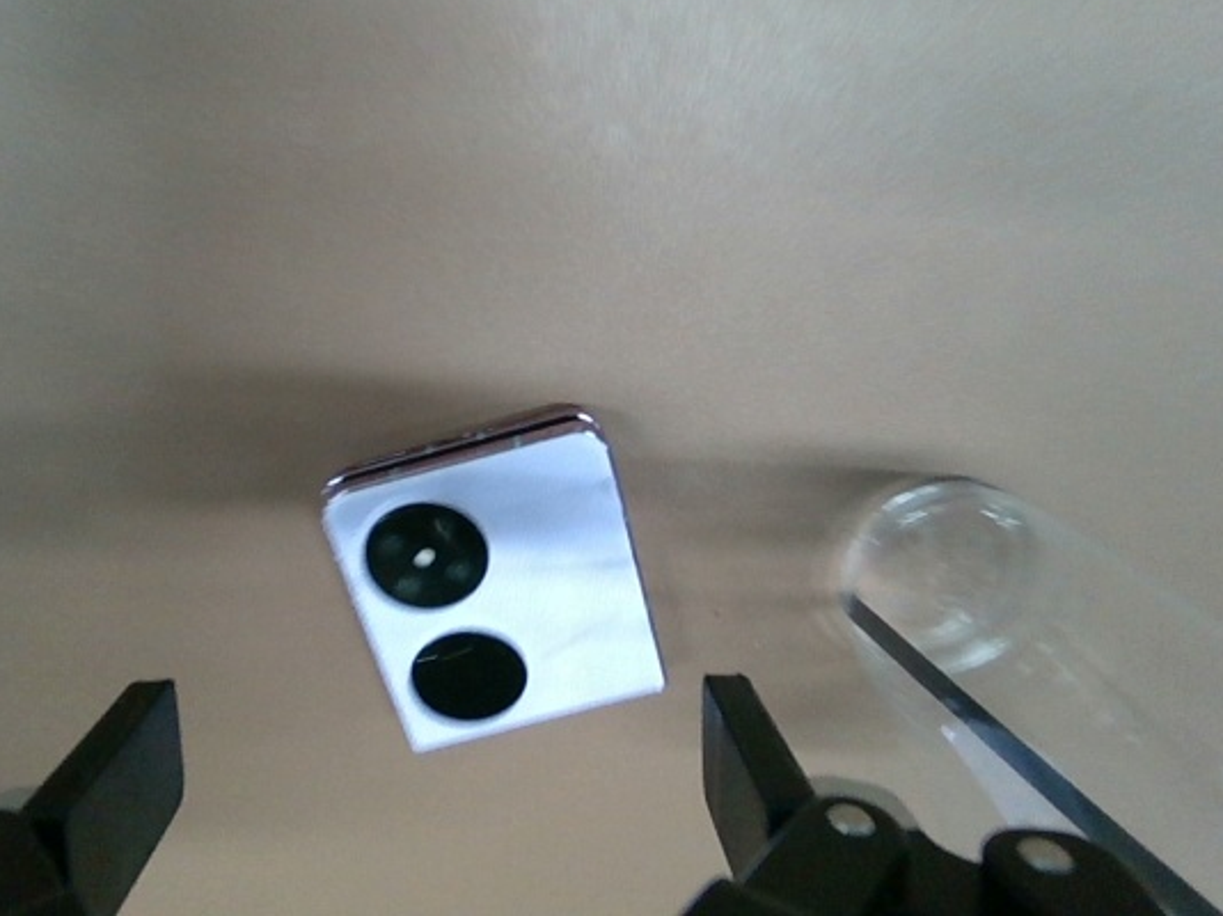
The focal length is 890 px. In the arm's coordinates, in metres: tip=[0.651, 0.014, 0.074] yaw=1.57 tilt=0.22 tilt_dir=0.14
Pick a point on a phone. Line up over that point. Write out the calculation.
Phone: pixel (491, 603)
Where the gripper would land: (446, 522)
Gap right in the image: about 0.011 m
Gap up in the image: about -0.025 m
Image right, in the arm's axes = (cos(yaw), sin(yaw)) = (cos(1.57), sin(1.57)) = (0.001, 1.000)
Image up, in the arm's axes = (-sin(yaw), cos(yaw)) = (-1.000, 0.001)
Move = gap right * image right + gap up * image up = 0.011 * (0.001, 1.000) + (-0.025) * (-1.000, 0.001) = (0.025, 0.011) m
Goal = tip + move = (0.651, 0.014) + (0.025, 0.011) = (0.676, 0.025) m
Length of the move = sqrt(0.025^2 + 0.011^2) = 0.027 m
Already lined up (within 0.02 m)? 0.027 >= 0.02, so no
